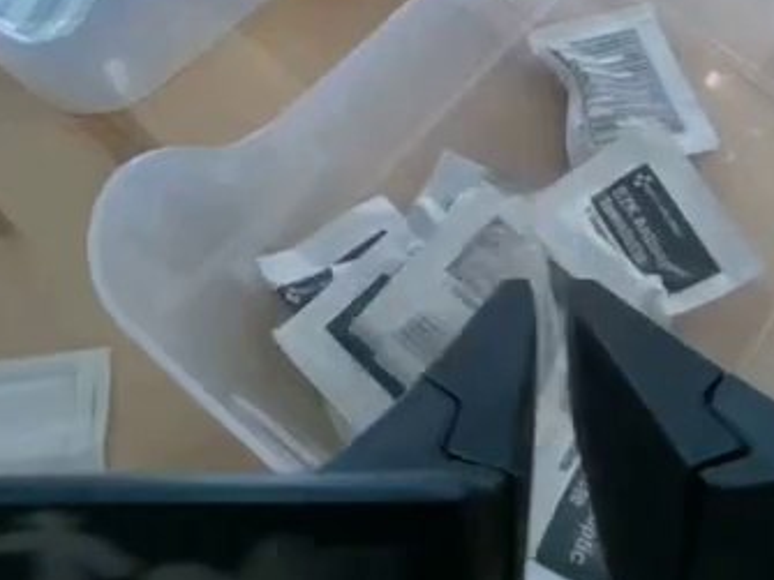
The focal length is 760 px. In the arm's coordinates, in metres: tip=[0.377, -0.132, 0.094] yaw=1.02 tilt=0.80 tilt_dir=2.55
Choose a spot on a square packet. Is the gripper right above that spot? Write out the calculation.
Square packet: pixel (652, 232)
Where the gripper would land: (516, 422)
Gap right in the picture ≈ 0.034 m
Gap up in the picture ≈ 0.047 m
Picture right, in the arm's axes = (cos(yaw), sin(yaw)) = (cos(1.02), sin(1.02)) = (0.523, 0.852)
Picture up, in the arm's axes = (-sin(yaw), cos(yaw)) = (-0.852, 0.523)
Move = gap right × picture right + gap up × picture up = 0.034 × (0.523, 0.852) + 0.047 × (-0.852, 0.523) = (-0.022, 0.054) m
Target = tip + move = (0.377, -0.132) + (-0.022, 0.054) = (0.355, -0.078) m
Distance to move = √((-0.022)² + 0.054²) = 0.058 m
Lined up (within 0.02 m)? 0.058 ≥ 0.02, so no
